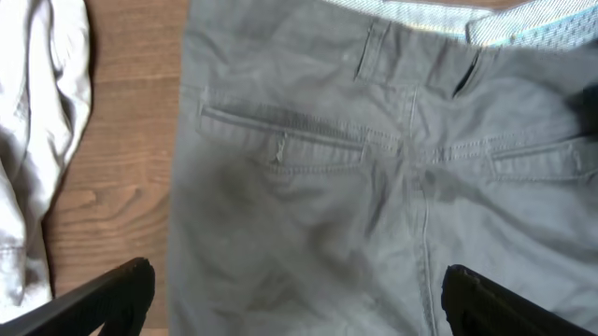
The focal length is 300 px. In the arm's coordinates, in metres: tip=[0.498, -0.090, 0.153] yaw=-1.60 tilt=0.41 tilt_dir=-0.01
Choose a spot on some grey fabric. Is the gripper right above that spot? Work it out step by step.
Grey fabric: at (387, 153)
Spot straight below the gripper: (300, 200)
Error right in the picture ≈ 0.072 m
Error up in the picture ≈ 0.040 m
Picture right, in the arm's axes = (cos(yaw), sin(yaw)) = (cos(-1.60), sin(-1.60)) = (-0.029, -1.000)
Picture up, in the arm's axes = (-sin(yaw), cos(yaw)) = (1.000, -0.029)
Move = error right × picture right + error up × picture up = 0.072 × (-0.029, -1.000) + 0.040 × (1.000, -0.029) = (0.038, -0.073) m
New position = tip + move = (0.498, -0.090) + (0.038, -0.073) = (0.536, -0.163) m
Distance to move = √(0.038² + (-0.073)²) = 0.082 m
Lined up (within 0.02 m)? 0.082 ≥ 0.02, so no
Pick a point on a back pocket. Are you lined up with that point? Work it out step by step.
Back pocket: at (563, 161)
Spot straight below the gripper: (300, 200)
Error right in the picture ≈ 0.219 m
Error up in the picture ≈ 0.035 m
Picture right, in the arm's axes = (cos(yaw), sin(yaw)) = (cos(-1.60), sin(-1.60)) = (-0.029, -1.000)
Picture up, in the arm's axes = (-sin(yaw), cos(yaw)) = (1.000, -0.029)
Move = error right × picture right + error up × picture up = 0.219 × (-0.029, -1.000) + 0.035 × (1.000, -0.029) = (0.029, -0.220) m
New position = tip + move = (0.498, -0.090) + (0.029, -0.220) = (0.527, -0.310) m
Distance to move = √(0.029² + (-0.220)²) = 0.222 m
Lined up (within 0.02 m)? 0.222 ≥ 0.02, so no
